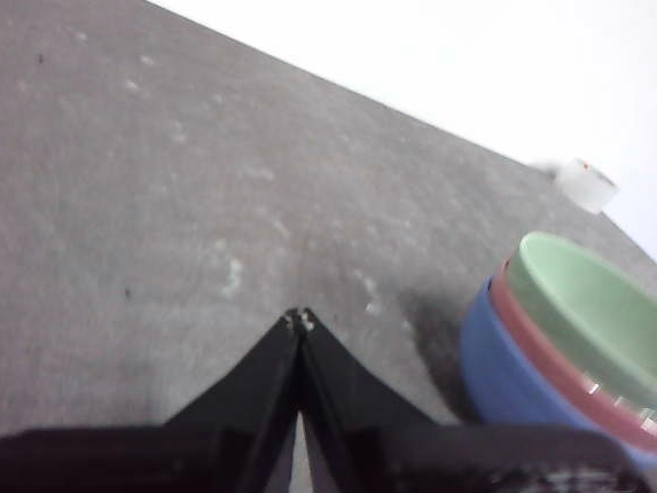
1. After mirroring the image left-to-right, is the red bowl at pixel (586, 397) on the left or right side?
left
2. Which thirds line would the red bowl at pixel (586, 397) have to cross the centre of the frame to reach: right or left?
left
